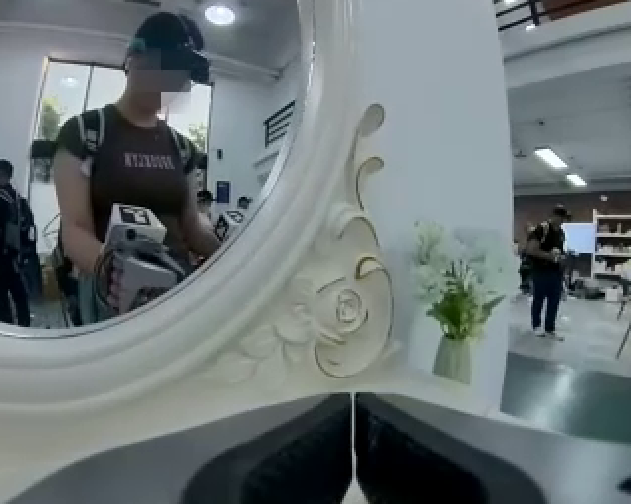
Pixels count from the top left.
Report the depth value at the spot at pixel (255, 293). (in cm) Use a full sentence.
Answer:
From the lens, the spot at pixel (255, 293) is about 24.6 centimeters away.
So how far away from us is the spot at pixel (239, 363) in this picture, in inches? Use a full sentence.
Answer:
The camera sees the spot at pixel (239, 363) at a depth of 10.0 inches.
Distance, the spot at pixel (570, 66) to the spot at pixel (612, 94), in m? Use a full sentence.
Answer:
A straight line from the spot at pixel (570, 66) to the spot at pixel (612, 94) would be 0.732 meters long.
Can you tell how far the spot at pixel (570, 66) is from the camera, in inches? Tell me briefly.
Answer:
The depth of the spot at pixel (570, 66) is 66.6 inches.
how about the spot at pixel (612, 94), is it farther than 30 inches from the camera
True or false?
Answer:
True
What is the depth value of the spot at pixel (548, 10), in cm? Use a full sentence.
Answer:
The camera sees the spot at pixel (548, 10) at a depth of 183.8 centimeters.
